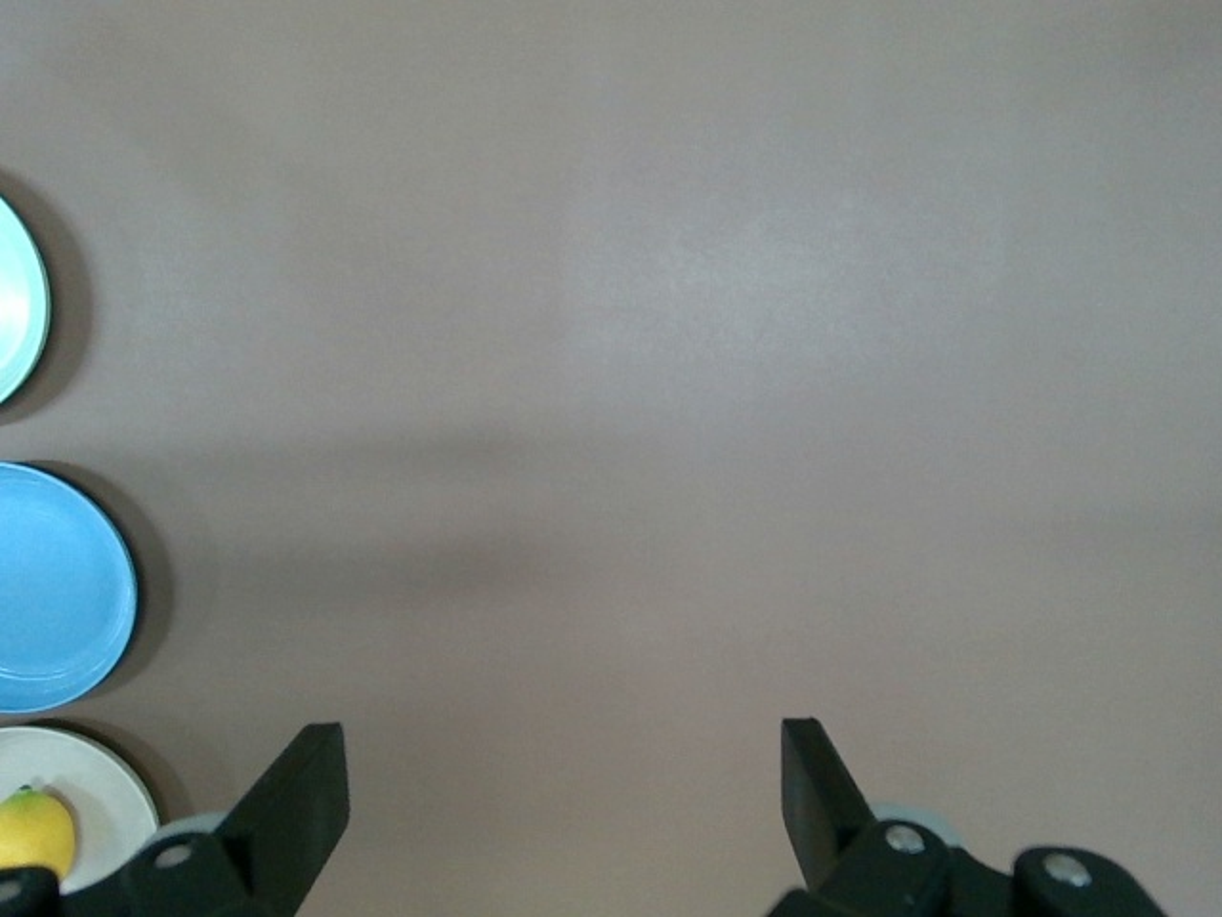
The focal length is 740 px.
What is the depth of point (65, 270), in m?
0.55
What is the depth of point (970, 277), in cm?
55.3
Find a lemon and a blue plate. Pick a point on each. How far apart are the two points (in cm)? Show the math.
Lemon: at (35, 822), depth ≈ 56.7 cm
Blue plate: at (65, 562), depth ≈ 56.8 cm
Gap in the image plane ≈ 20.2 cm
Depth gap = 56.8 − 56.7 = 0.1 cm
Total distance = √(gap in the image plane² + depth gap²) = √(20.2² + 0.1²) = 20.2 cm
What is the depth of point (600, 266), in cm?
55.1
